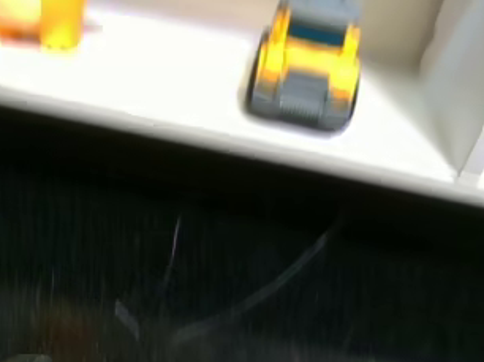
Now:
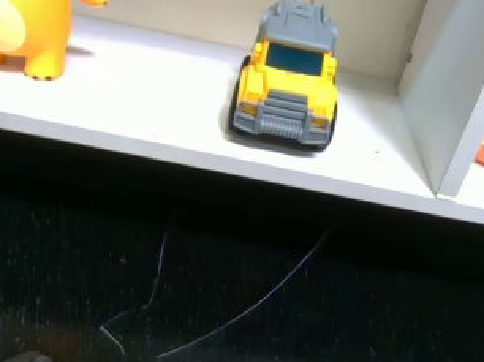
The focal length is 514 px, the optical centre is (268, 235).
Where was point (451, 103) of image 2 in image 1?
[476, 83]
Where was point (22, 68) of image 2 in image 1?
[37, 44]
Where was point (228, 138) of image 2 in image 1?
[245, 118]
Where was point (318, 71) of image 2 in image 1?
[340, 48]
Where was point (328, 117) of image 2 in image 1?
[348, 97]
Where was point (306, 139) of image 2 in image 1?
[325, 120]
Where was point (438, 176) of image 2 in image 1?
[461, 159]
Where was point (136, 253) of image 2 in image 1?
[151, 233]
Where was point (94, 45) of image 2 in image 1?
[107, 19]
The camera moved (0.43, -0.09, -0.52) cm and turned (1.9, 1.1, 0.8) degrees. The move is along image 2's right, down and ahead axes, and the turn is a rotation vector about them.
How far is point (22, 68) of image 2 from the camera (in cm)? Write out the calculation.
In image 1: (37, 44)
Lens distortion: small
With the camera's turn undone = (37, 44) rotated by (-1.9, -1.1, -0.8) degrees = (25, 65)
Shift in x = 25 - 22 = 3 px, too small to triangulate
Depth by eye ≈ 33.4 cm
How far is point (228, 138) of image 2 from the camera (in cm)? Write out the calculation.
In image 1: (245, 118)
Lens distortion: small
With the camera's turn undone = (245, 118) rotated by (-1.9, -1.1, -0.8) degrees = (234, 136)
Shift in x = 234 - 228 = 6 px, too small to triangulate
Depth by eye ≈ 31.1 cm
